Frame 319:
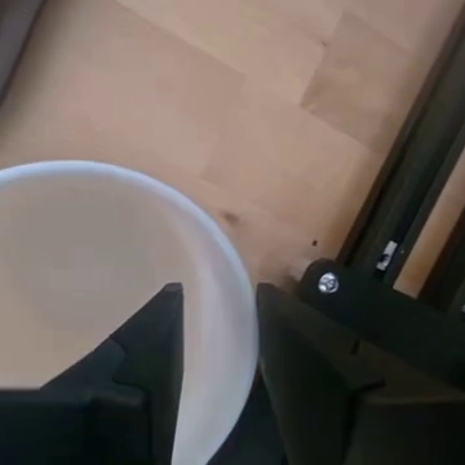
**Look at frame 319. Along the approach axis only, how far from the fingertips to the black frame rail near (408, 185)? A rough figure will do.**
0.09 m

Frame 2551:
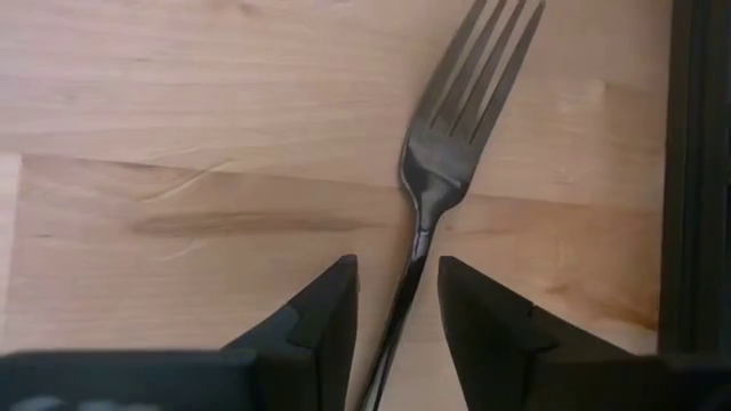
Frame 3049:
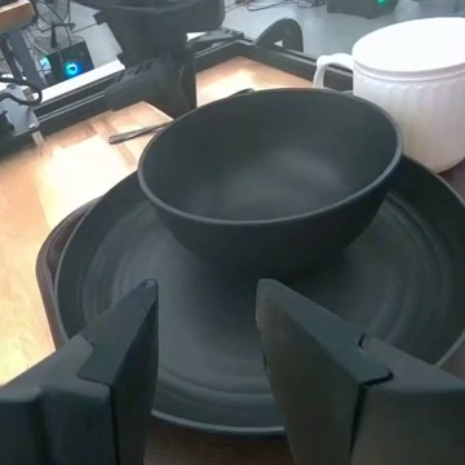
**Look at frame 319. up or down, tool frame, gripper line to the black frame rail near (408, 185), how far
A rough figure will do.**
Up: 0.01 m

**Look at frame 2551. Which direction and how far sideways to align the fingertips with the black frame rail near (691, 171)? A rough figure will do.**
Right: 0.11 m

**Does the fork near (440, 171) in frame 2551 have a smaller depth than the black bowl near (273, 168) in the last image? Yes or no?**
Yes

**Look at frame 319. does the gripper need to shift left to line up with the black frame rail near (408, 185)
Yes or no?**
No

